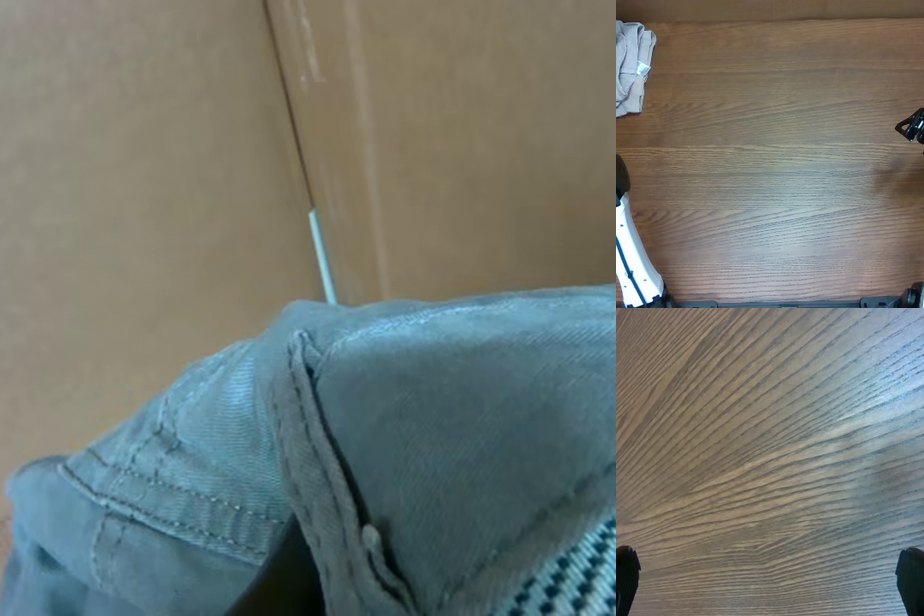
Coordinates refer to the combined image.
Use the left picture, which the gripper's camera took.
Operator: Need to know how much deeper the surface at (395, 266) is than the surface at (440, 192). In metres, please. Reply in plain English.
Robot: By about 0.084m.
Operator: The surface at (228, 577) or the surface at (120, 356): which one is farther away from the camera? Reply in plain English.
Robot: The surface at (120, 356) is further away.
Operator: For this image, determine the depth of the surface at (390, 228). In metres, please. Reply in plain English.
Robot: Looks like 0.361m.
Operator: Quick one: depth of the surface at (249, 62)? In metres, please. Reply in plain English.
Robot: Roughly 0.372m from the viewpoint.
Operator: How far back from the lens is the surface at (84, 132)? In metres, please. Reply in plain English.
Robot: The camera is 0.346m from the surface at (84, 132).
